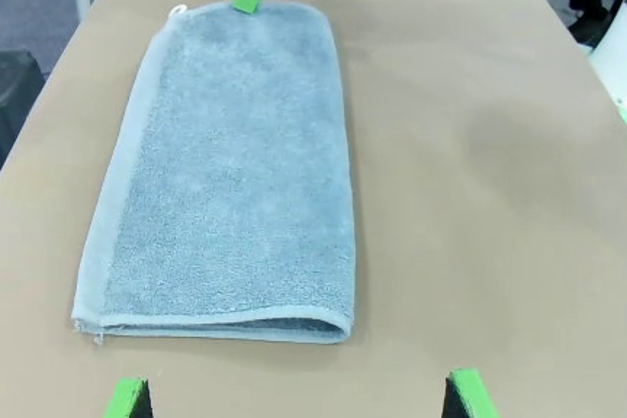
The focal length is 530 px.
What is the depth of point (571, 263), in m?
0.366
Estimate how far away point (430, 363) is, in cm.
30.8
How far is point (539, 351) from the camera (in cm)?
31.9
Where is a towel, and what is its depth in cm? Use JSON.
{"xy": [219, 237], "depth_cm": 34.6}
